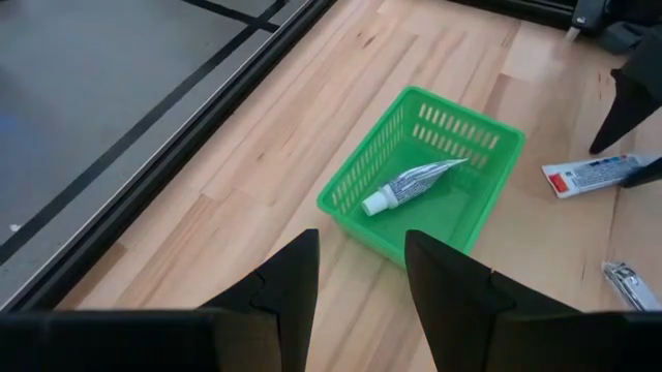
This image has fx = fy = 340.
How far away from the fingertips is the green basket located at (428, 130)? 241 mm
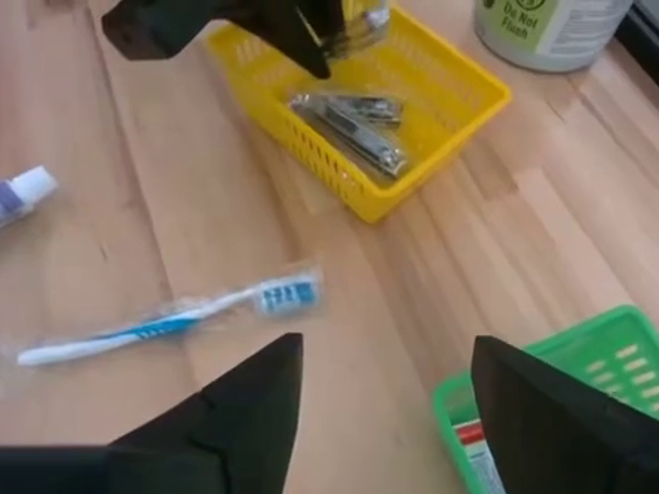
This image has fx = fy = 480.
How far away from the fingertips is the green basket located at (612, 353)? 177 mm
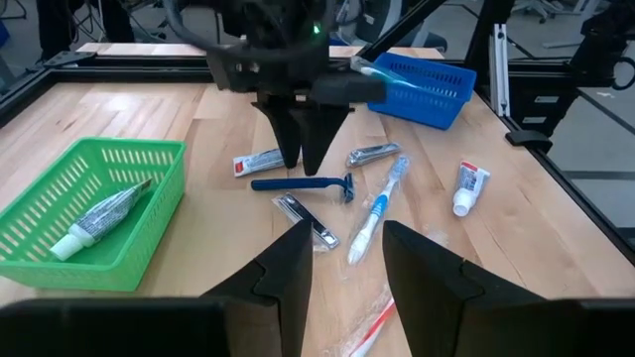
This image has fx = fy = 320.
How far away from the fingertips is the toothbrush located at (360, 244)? 204 mm
